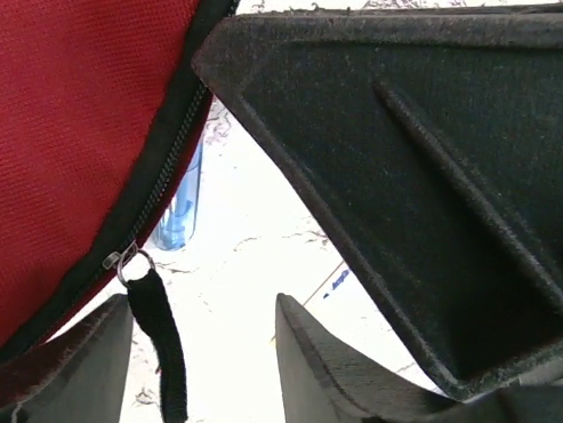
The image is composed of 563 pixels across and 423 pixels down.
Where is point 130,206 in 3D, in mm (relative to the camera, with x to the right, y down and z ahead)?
(-40, -1, 129)

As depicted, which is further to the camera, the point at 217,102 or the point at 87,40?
the point at 217,102

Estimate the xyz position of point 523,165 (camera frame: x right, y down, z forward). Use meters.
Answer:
(0.039, -0.007, 0.085)

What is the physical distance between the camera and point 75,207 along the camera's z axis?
4.85 inches

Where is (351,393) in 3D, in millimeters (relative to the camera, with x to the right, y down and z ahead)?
(10, 28, 75)

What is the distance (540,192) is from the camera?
0.085m

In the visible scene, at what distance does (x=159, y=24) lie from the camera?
11.8 centimetres

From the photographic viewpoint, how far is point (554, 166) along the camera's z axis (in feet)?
0.273

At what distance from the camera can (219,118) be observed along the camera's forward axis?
0.225 metres

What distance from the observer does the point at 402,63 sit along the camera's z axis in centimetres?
8.6

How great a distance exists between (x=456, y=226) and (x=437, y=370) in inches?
1.00

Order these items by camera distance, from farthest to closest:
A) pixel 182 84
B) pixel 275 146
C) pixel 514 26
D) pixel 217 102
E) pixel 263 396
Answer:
pixel 263 396
pixel 217 102
pixel 182 84
pixel 275 146
pixel 514 26

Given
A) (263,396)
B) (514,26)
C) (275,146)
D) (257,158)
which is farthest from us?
(263,396)

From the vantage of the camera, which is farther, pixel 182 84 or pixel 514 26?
pixel 182 84

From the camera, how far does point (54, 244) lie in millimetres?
121

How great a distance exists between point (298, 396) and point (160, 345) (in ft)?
0.176

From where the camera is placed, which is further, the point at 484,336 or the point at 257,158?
the point at 257,158

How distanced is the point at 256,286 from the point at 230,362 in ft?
0.154

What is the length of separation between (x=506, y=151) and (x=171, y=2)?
0.080m

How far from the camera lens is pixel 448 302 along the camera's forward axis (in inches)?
3.74

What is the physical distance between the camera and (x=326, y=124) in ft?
0.306

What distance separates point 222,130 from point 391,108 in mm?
149

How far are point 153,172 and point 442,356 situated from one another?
0.267ft
